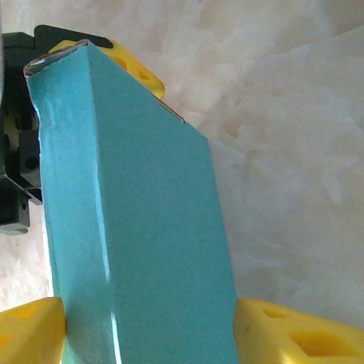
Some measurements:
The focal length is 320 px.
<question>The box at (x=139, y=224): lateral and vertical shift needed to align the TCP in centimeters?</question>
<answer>left by 0.3 cm, then up by 2.1 cm</answer>
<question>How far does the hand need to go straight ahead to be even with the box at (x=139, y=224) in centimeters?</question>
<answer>approx. 1.7 cm</answer>
